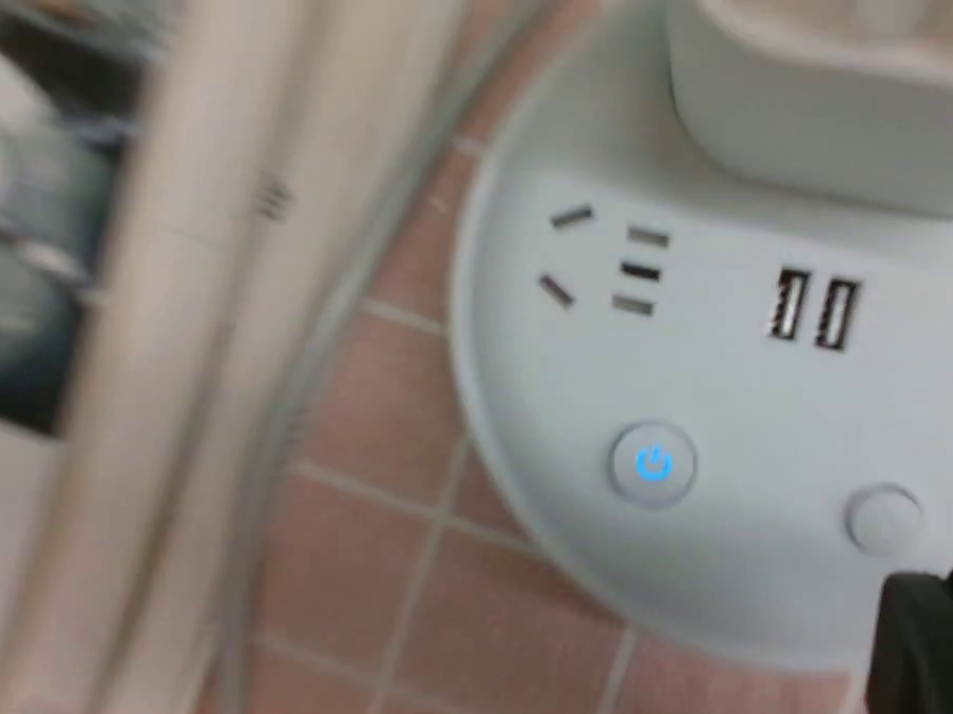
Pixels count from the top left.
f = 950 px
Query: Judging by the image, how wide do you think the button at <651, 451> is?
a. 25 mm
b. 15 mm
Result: b
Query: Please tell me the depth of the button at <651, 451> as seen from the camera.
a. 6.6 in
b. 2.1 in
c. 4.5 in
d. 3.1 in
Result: a
